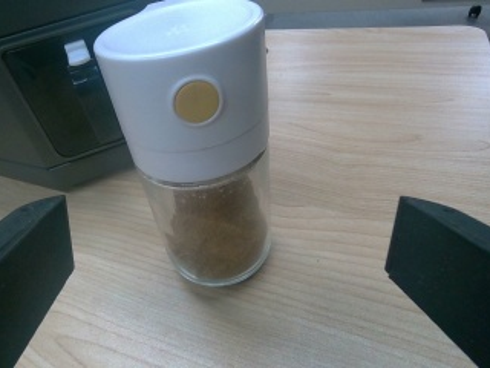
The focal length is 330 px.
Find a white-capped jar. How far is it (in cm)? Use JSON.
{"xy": [204, 144], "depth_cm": 11.1}
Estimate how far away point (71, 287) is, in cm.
19.1
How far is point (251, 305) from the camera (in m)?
0.17
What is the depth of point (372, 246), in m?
0.18
